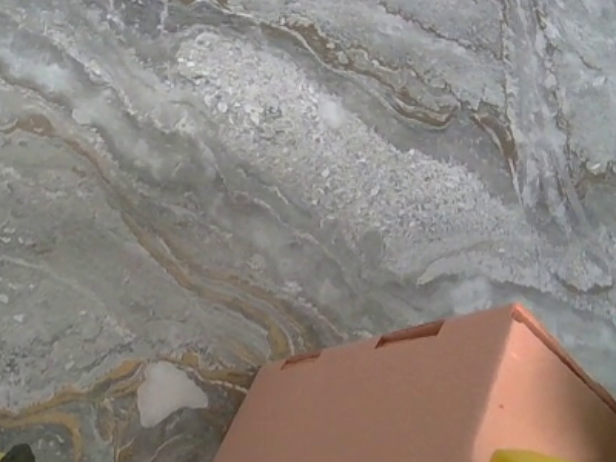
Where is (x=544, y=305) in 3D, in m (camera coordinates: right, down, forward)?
(0.102, 0.033, 0.272)

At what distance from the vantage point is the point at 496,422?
4.00 inches

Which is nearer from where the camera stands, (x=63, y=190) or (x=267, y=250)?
(x=63, y=190)

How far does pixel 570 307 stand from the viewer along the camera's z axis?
28.1 centimetres

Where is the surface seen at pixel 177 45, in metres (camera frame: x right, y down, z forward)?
(-0.047, -0.066, 0.216)

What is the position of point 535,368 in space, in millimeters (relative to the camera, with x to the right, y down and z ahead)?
(41, 25, 112)

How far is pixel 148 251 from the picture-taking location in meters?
0.186

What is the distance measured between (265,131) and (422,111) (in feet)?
0.268

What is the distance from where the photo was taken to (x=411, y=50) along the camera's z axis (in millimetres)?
281

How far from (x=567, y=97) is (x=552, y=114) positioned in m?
0.021

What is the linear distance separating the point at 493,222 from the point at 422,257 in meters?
0.047

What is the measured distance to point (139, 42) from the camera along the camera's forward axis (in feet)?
0.682

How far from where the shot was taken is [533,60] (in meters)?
0.328

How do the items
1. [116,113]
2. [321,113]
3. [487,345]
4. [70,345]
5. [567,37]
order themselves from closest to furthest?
1. [487,345]
2. [70,345]
3. [116,113]
4. [321,113]
5. [567,37]

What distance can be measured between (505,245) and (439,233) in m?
0.037

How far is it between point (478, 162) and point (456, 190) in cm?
2.2

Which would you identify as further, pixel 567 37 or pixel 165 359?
pixel 567 37

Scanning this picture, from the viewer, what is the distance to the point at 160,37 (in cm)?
21.3

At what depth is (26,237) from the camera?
0.549 ft

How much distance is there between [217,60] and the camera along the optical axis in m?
0.223

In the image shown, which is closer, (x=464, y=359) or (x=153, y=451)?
(x=464, y=359)

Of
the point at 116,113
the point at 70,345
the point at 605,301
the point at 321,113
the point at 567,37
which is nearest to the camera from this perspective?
the point at 70,345
